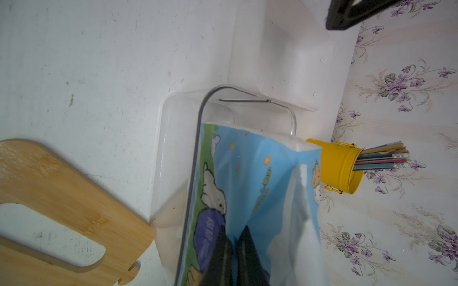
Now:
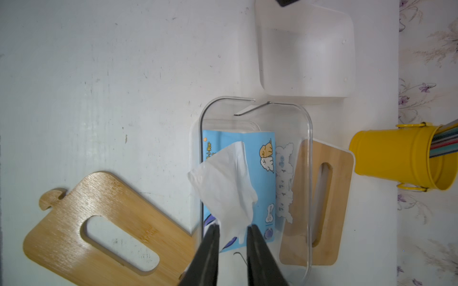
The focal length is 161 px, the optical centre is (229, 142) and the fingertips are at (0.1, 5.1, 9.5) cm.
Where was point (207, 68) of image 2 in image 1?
[197, 38]
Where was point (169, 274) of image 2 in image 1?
[117, 266]
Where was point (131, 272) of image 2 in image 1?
[64, 271]
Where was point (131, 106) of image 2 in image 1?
[87, 56]
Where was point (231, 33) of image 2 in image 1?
[230, 8]
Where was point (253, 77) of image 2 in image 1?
[250, 68]
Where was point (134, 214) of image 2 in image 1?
[76, 201]
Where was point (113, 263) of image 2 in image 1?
[36, 264]
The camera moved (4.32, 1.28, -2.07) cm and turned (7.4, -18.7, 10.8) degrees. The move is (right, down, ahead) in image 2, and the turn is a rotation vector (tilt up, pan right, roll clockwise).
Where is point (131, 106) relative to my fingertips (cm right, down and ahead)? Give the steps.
In image 1: (87, 56)
Lens distortion: small
Without the rotation = (87, 56) rotated by (-7.4, 18.7, -10.8) degrees = (157, 112)
Parallax in x = 157 − 131 = 26 px
Pixels from centre = 157 − 229 = -72 px
Depth = (focal length × move right − pixels from centre × move ahead) / parallax = (161 × 4.32 − (-72) × (-2.07)) / 26 = (695.52 − 149.04) / 26 = 546.48 / 26 = 21.0 cm
Right of the camera ≈ -12.9 cm
Down from the camera ≈ -4.4 cm
From the fingertips = (right, down, depth) − fingertips = (-12.9, -4.4, 21.0) − (0.1, 5.1, 9.5) = (-13.0, -9.5, 11.5) cm
Between the fingers? no
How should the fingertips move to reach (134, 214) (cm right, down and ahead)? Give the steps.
In image 1: (76, 201)
Lens distortion: small
Without the rotation = (76, 201) rotated by (-7.4, 18.7, -10.8) degrees = (161, 231)
Parallax in x = 161 − 134 = 27 px
Pixels from centre = 161 − 229 = -68 px
Depth = (focal length × move right − pixels from centre × move ahead) / parallax = (161 × 4.32 − (-68) × (-2.07)) / 27 = (695.52 − 140.76) / 27 = 554.76 / 27 = 20.5 cm
Right of the camera ≈ -12.2 cm
Down from the camera ≈ 8.7 cm
From the fingertips = (right, down, depth) − fingertips = (-12.2, 8.7, 20.5) − (0.1, 5.1, 9.5) = (-12.3, 3.6, 11.0) cm
Between the fingers? no
